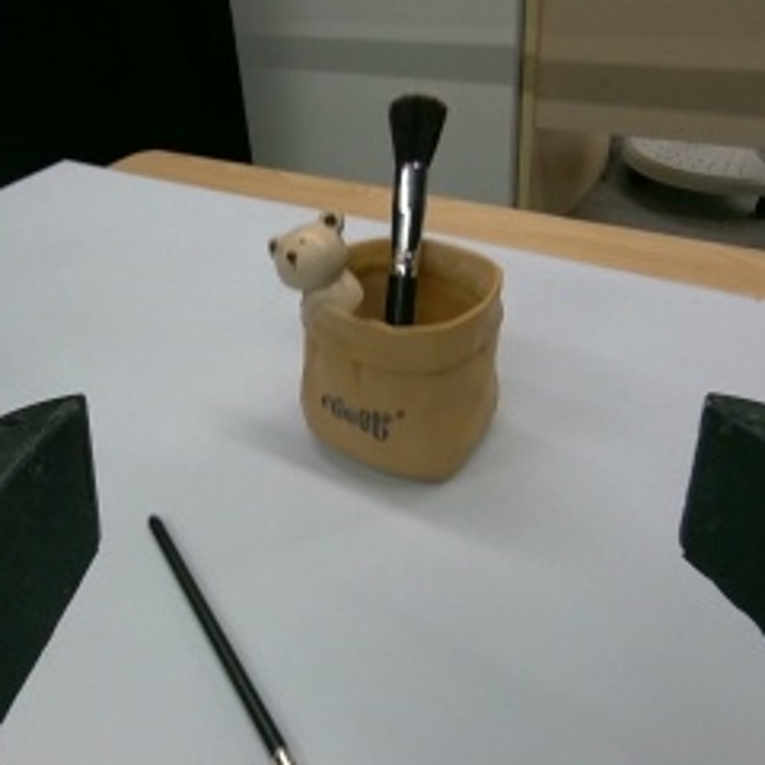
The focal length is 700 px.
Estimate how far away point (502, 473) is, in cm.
28.6
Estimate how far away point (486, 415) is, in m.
0.283
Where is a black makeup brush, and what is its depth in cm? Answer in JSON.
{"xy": [415, 109], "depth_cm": 27.5}
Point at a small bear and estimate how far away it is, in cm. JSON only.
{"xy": [307, 250], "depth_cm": 24.8}
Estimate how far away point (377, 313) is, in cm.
31.1
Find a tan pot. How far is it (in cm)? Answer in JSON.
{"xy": [396, 380], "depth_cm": 25.4}
